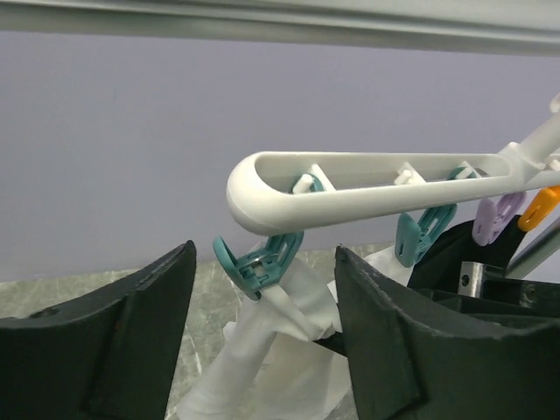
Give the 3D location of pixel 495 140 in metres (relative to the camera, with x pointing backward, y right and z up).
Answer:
(-0.625, 0.400, 0.132)

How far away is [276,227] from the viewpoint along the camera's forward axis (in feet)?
0.364

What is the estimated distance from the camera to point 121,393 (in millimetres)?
82

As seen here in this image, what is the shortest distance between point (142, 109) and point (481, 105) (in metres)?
0.513

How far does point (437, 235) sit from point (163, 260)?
161 millimetres

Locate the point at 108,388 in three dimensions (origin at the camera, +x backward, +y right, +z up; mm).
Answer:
(-75, -38, -39)

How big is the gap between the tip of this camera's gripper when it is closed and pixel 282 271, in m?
0.011

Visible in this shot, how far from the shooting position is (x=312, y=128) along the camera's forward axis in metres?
0.492

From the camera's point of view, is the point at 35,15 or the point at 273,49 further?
the point at 273,49

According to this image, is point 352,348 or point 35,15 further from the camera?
point 352,348

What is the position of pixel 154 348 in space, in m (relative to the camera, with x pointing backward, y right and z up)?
(-0.102, -0.037, -0.041)

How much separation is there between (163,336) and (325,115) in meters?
0.424

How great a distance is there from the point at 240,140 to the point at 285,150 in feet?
0.235

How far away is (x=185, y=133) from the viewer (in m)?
0.445

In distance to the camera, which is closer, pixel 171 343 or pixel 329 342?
pixel 171 343

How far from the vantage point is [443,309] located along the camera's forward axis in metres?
0.083

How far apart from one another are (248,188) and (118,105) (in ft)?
1.166

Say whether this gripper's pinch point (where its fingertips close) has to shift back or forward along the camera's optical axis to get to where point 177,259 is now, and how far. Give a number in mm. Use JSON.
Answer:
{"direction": "back", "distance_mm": 25}

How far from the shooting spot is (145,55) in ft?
1.184

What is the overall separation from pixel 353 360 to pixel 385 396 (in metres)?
0.035

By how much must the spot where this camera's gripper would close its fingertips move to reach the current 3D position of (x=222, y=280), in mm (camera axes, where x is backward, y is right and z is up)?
(-476, -96, -107)

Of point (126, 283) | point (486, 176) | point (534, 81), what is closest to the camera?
point (126, 283)

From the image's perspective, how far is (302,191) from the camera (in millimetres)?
120

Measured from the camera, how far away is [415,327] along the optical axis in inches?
2.57

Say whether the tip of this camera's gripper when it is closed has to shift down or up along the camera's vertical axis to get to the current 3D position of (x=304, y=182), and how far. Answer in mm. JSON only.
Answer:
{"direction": "up", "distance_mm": 28}

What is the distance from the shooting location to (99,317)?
73 mm

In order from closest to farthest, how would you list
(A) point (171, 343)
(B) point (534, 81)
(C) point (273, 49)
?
(A) point (171, 343) < (C) point (273, 49) < (B) point (534, 81)
